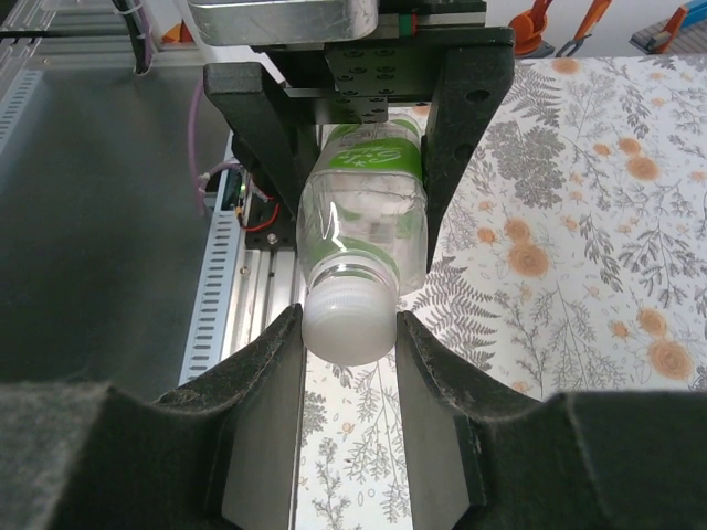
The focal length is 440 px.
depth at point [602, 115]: 24 in
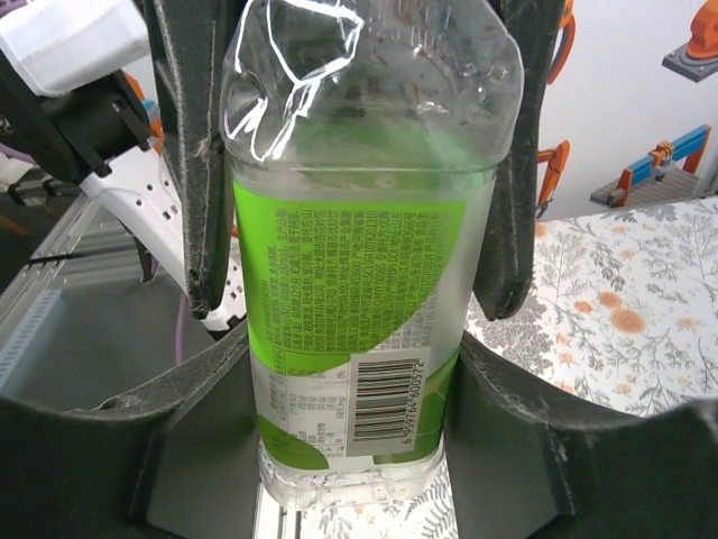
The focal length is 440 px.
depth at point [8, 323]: 30 in
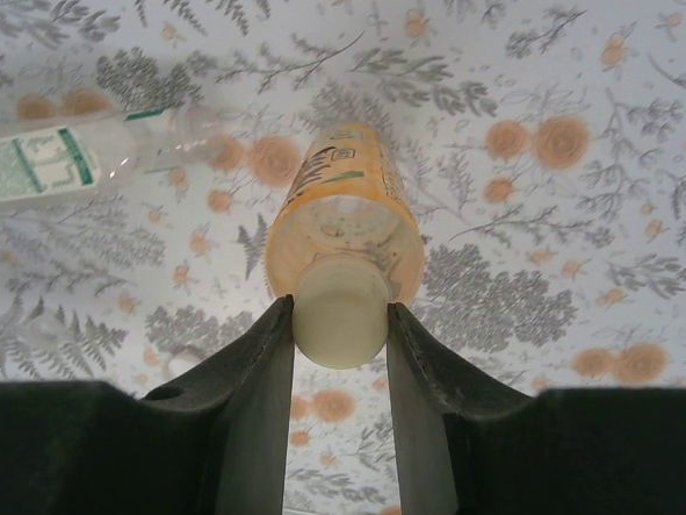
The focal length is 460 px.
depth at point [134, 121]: 12 in
